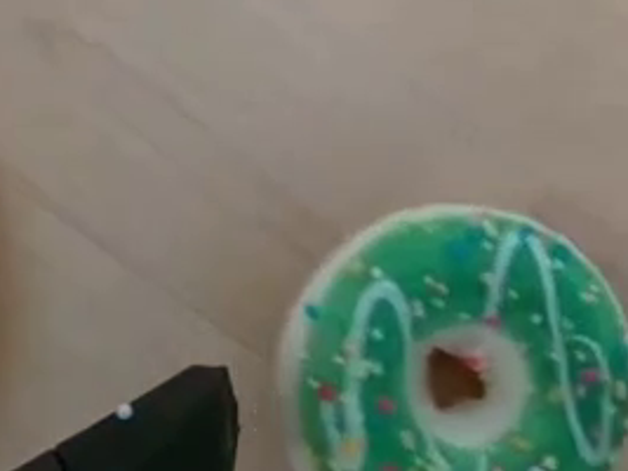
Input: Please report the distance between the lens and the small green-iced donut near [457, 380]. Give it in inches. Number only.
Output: 3.9
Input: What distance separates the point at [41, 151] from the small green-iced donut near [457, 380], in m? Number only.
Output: 0.068
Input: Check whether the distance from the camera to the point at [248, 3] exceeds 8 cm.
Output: Yes
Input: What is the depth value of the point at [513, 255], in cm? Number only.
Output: 9.6
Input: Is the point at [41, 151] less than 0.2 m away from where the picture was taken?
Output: Yes
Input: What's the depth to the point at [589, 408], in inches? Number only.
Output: 3.7
